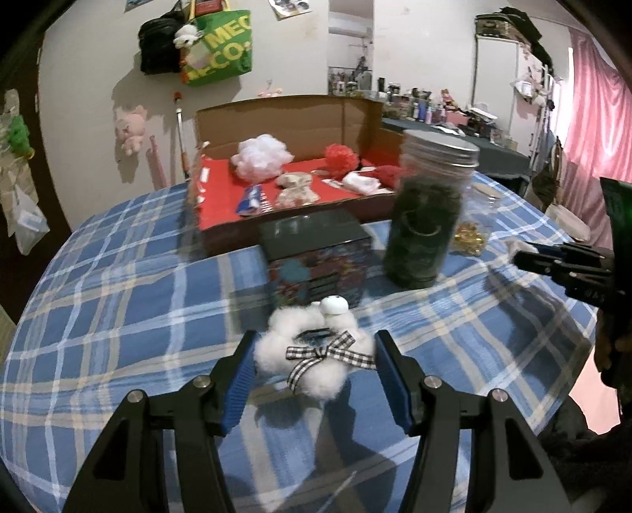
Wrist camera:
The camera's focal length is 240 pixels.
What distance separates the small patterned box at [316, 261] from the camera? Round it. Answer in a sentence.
The distance from the camera to the small patterned box at [316, 261] is 14 cm.

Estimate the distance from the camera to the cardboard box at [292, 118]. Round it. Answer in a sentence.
In this image, the depth of the cardboard box at [292, 118] is roughly 38 cm.

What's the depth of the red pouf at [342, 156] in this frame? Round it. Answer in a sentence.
The camera's distance to the red pouf at [342, 156] comes out to 35 cm.

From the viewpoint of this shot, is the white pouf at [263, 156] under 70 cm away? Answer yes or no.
Yes

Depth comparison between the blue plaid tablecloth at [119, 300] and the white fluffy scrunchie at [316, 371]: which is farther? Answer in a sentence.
Of the blue plaid tablecloth at [119, 300] and the white fluffy scrunchie at [316, 371], the one sitting further away is the blue plaid tablecloth.

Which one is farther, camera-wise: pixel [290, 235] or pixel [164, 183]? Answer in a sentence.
In terms of distance to the camera, between pixel [290, 235] and pixel [164, 183] the larger belongs to pixel [164, 183].

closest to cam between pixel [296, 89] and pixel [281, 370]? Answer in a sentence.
Pixel [296, 89] and pixel [281, 370] differ in depth, and the closer of them is pixel [281, 370].

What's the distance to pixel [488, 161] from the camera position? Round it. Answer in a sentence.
The camera's distance to pixel [488, 161] comes out to 93 cm.

